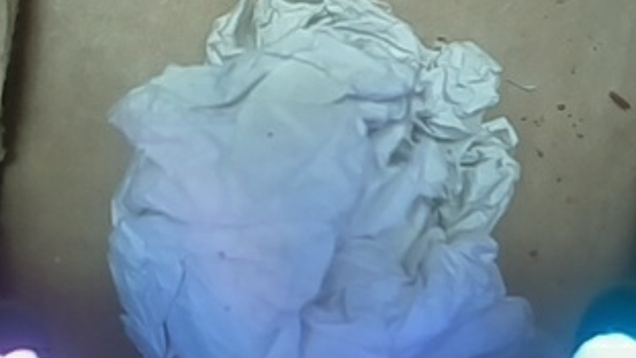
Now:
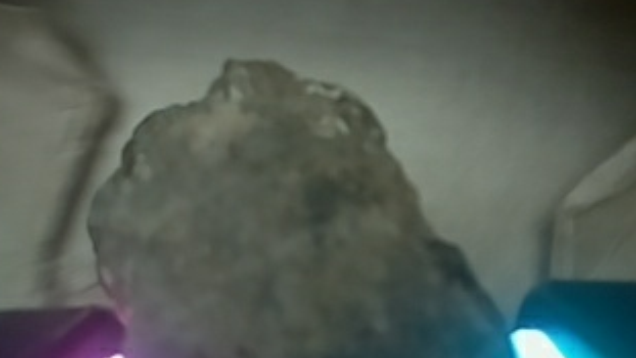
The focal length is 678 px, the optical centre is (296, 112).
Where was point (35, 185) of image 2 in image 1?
out of view
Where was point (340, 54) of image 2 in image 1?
out of view
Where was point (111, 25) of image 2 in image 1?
out of view
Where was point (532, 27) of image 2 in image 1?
out of view
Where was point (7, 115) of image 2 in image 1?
out of view
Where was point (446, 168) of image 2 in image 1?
out of view
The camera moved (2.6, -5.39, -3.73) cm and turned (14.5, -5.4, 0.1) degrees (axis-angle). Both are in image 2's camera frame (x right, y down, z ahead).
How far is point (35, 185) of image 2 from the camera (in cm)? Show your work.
Match in image 1: out of view, so can't triangulate
Depth: about 14.5 cm
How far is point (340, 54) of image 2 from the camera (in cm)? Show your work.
Match in image 1: out of view, so can't triangulate
Depth: about 14.9 cm
